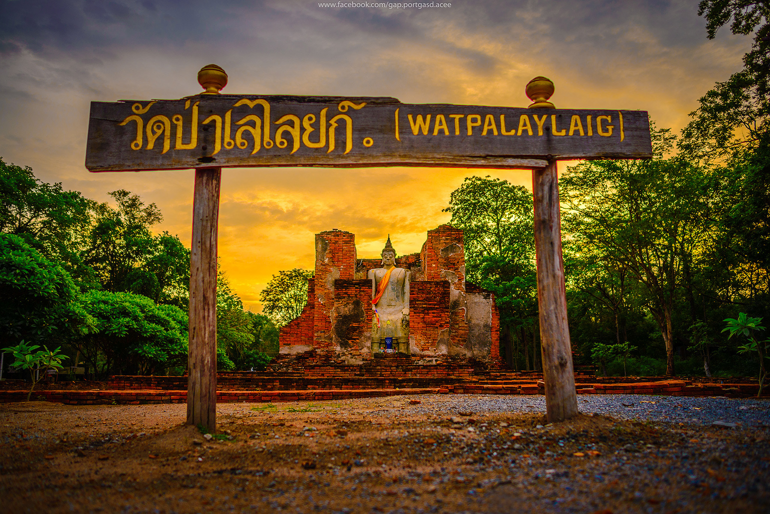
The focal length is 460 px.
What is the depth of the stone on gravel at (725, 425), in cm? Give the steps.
Endpoints: (712, 422), (736, 426)
Real size ~ 21.9 cm
Size in the image = sqrt((736 - 712)**2 + (426 - 422)**2) = 24 px
Depth = focal length * real size / size in the image = 460 * 21.9 / 24 = 419.8 cm
